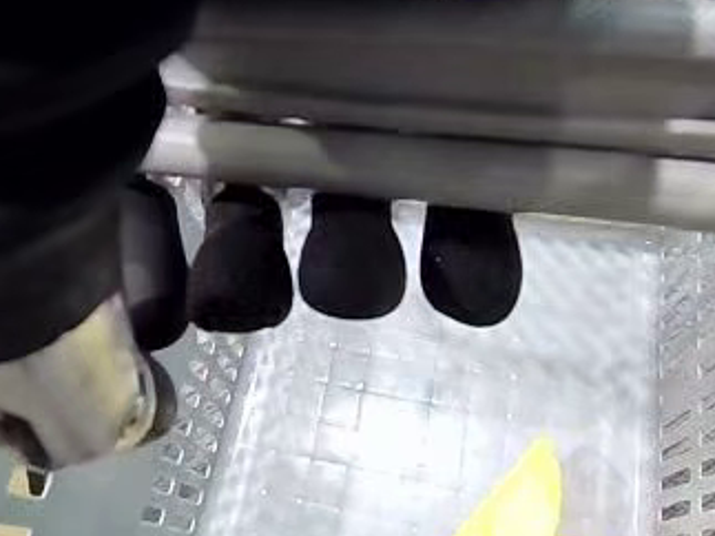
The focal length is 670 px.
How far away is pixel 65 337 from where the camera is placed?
7.1 cm

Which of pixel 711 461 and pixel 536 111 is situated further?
pixel 711 461

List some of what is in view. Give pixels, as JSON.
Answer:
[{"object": "grey wire handle", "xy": [545, 56]}]

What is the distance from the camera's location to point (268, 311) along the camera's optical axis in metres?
0.110

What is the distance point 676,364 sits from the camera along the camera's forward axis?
348 millimetres

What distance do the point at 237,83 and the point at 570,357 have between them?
0.319 metres

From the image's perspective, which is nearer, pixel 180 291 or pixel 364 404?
pixel 180 291

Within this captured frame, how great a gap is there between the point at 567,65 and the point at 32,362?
7.3 centimetres

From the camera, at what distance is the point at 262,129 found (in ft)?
0.319

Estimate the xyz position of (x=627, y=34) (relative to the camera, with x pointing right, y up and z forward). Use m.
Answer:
(0.032, 0.028, 0.088)

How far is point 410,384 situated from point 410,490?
2.15 inches

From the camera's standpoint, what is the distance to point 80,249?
0.065 meters

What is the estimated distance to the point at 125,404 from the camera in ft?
0.279

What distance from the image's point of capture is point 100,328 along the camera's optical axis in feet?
0.245

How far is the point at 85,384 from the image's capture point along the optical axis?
0.252 feet

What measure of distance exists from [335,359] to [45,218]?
0.324m

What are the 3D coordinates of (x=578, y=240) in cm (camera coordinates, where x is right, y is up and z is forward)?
(12.1, 1.6, 40.3)

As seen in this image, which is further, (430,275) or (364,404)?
(364,404)
